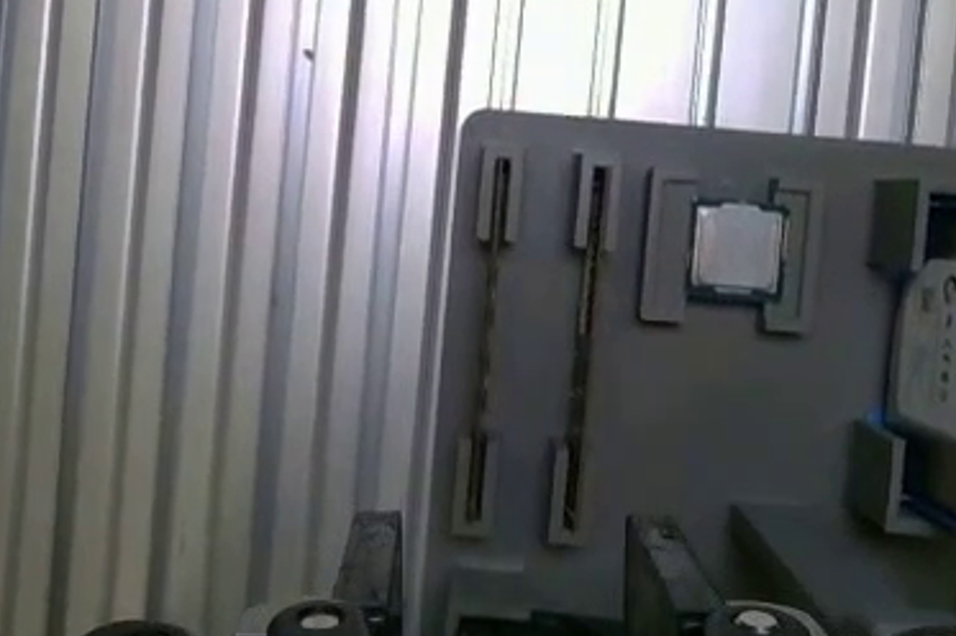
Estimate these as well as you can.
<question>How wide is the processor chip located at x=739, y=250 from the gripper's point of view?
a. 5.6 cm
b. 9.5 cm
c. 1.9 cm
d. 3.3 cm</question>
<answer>d. 3.3 cm</answer>
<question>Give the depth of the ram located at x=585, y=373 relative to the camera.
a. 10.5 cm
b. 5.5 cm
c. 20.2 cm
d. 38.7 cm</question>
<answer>d. 38.7 cm</answer>
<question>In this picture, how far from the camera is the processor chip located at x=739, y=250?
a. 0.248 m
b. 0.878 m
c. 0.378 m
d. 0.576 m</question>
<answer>c. 0.378 m</answer>
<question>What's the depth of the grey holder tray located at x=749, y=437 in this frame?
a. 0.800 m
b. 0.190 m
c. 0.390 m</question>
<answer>c. 0.390 m</answer>
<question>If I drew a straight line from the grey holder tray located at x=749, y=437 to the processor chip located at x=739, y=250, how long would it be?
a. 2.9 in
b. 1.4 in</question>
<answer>a. 2.9 in</answer>
